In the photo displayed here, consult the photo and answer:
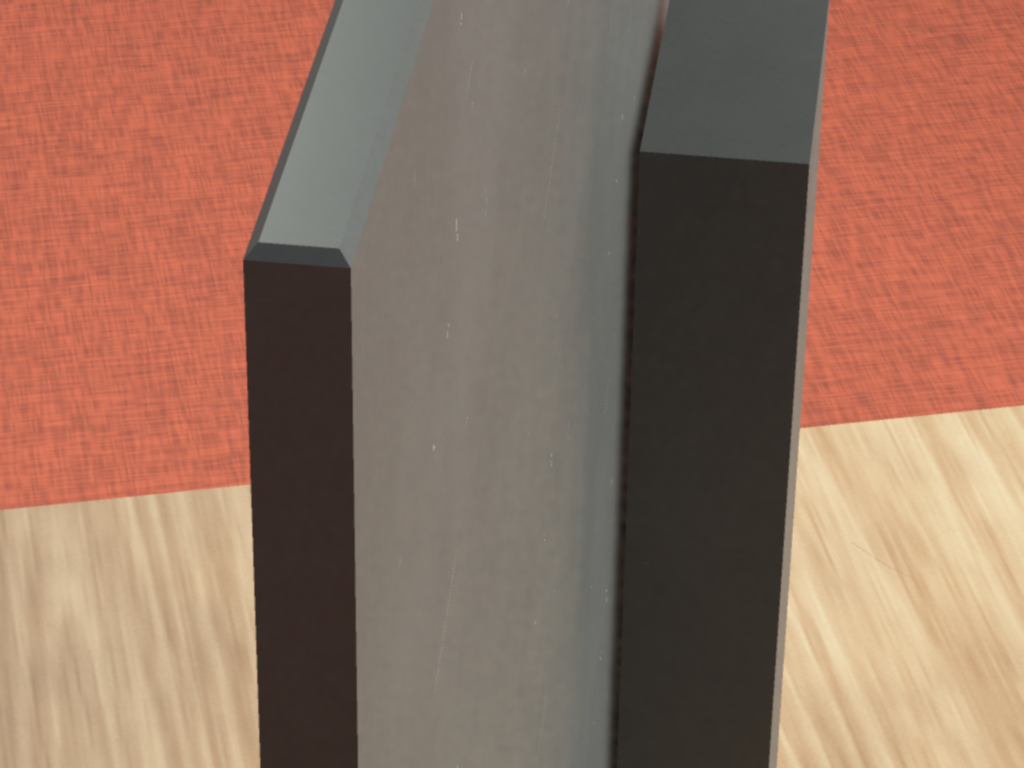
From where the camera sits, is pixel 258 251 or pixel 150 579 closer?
pixel 258 251

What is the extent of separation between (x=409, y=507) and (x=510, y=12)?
68 millimetres

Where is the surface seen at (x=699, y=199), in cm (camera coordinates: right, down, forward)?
(2.8, -2.7, 54.2)

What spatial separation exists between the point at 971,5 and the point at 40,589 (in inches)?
65.09

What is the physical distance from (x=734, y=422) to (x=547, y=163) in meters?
0.16

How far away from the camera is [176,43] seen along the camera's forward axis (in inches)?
95.20

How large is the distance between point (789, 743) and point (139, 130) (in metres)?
1.51

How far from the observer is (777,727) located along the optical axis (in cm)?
64.8

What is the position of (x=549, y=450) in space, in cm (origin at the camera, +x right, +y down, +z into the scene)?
(0.5, 0.8, 44.5)

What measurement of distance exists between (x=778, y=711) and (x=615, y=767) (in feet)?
0.12

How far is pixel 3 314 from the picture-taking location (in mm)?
2144

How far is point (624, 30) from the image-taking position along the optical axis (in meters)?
0.51

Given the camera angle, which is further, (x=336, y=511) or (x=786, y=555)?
(x=786, y=555)

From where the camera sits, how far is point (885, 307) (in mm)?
2162

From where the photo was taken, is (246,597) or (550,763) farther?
(246,597)

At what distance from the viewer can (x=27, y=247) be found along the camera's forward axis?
2206mm

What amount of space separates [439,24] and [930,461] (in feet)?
2.18

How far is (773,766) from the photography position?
2.100 feet

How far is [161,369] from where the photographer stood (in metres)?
2.10

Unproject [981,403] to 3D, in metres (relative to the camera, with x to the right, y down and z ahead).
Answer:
(0.267, 0.011, 2.080)

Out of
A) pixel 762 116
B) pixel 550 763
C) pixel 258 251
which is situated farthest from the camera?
pixel 762 116

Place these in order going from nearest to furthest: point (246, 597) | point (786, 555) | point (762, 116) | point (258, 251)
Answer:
1. point (258, 251)
2. point (762, 116)
3. point (786, 555)
4. point (246, 597)

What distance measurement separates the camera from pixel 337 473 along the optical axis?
10.90 inches
